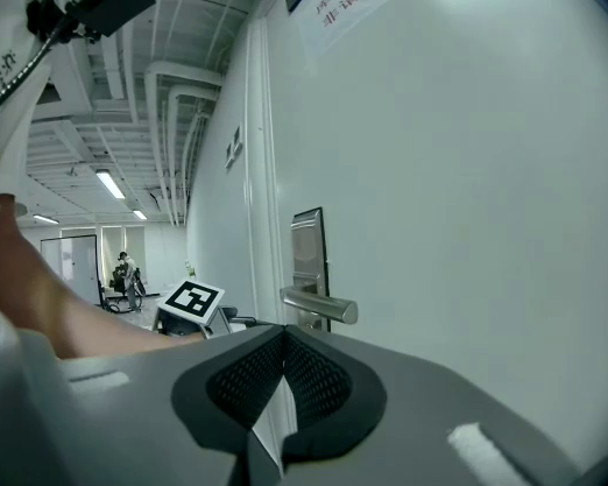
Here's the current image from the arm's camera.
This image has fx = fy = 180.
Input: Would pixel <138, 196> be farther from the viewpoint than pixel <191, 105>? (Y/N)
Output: Y
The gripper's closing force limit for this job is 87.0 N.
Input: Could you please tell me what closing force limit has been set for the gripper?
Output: The closing force limit is set to 87.0 N.
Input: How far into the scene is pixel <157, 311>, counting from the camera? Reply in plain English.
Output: About 0.169m from the camera.
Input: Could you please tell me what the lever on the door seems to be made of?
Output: It seems to be made of metal.
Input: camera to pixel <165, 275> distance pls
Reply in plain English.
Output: 2.870m from the camera.
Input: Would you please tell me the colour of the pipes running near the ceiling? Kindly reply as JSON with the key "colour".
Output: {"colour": "white"}
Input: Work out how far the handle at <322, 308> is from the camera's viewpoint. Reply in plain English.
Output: About 0.181m from the camera.
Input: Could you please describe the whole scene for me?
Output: The view looks past a dark gripper towards a pale door on the right, with an indoor room stretching away on the left. Pipes and lit strip lights run along the ceiling, and a person stands in the background. Someone's bare arm is close to the camera on the left, near a black-and-white square marker.
